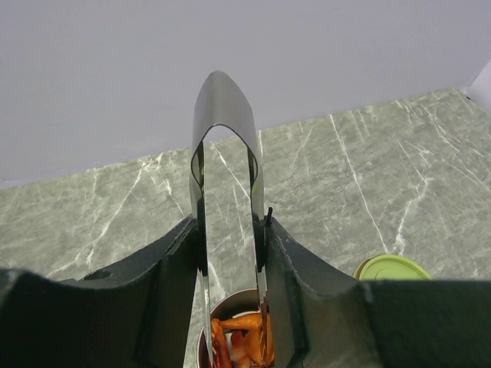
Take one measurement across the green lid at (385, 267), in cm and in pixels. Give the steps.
Real span ≈ 8.1 cm
Edge pixels: (358, 267), (420, 267)
Apparent span = 420 - 358 = 62 px
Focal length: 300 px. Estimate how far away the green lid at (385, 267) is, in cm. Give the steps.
Distance from the camera = focal length * real span / apparent span = 300 * 8.1 / 62 = 39.2 cm
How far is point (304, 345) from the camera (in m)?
0.061
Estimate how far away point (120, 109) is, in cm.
42.0
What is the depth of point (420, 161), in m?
0.524
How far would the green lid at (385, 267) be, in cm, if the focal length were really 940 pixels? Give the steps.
Distance from the camera = focal length * real span / apparent span = 940 * 8.1 / 62 = 122.8 cm
